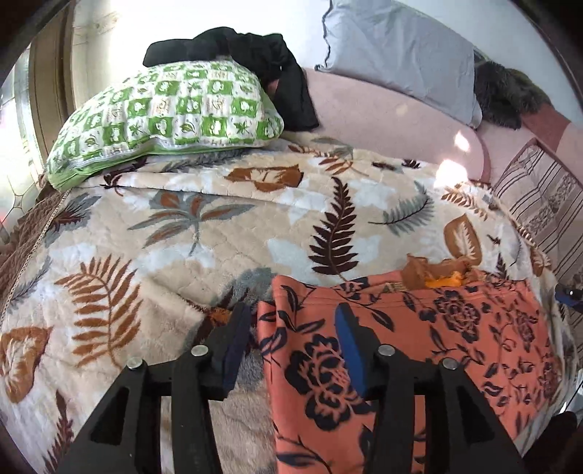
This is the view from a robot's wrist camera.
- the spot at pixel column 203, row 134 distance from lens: 12.6 in.
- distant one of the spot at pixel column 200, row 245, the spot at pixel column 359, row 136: The spot at pixel column 359, row 136.
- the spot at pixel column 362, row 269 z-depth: 10.4 in.
